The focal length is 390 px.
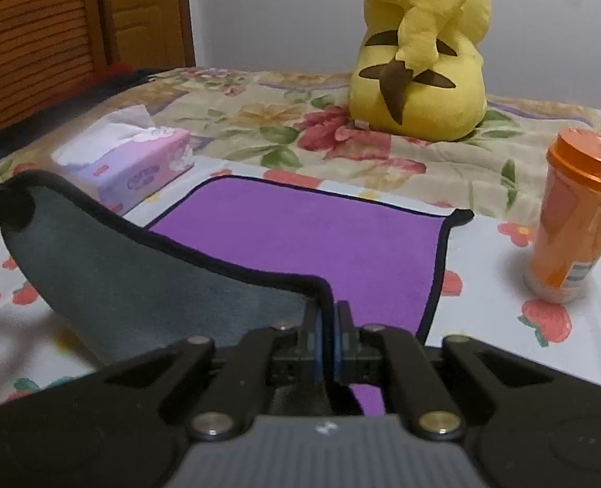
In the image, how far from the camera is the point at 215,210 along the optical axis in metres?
0.408

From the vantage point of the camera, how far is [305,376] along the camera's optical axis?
3.58 inches

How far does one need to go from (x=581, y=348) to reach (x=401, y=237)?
0.637 ft

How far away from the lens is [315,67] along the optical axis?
5.369 ft

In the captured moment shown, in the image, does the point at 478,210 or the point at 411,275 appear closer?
the point at 411,275

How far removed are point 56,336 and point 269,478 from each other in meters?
0.308

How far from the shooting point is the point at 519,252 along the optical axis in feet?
1.092

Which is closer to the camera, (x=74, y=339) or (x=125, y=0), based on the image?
(x=74, y=339)

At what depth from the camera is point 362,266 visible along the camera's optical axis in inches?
12.84

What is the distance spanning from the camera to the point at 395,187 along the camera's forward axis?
1.560ft

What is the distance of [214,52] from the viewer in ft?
5.948

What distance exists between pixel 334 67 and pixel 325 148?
3.976 ft

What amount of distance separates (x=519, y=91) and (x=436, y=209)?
4.263 feet

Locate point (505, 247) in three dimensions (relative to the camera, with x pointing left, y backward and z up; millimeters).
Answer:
(-200, -341, -5)

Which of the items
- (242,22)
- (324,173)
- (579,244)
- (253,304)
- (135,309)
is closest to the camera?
(253,304)

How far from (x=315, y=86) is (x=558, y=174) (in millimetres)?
717

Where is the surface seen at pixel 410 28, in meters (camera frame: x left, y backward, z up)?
(-0.155, -0.478, 0.310)

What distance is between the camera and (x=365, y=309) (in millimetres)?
288

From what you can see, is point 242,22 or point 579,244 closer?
point 579,244

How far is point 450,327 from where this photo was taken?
0.272 metres

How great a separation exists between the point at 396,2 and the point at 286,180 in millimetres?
323

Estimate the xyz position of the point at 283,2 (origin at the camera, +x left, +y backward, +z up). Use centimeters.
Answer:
(9.5, -150.6, 108.6)

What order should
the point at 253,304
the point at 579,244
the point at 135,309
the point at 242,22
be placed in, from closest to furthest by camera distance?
the point at 253,304
the point at 135,309
the point at 579,244
the point at 242,22
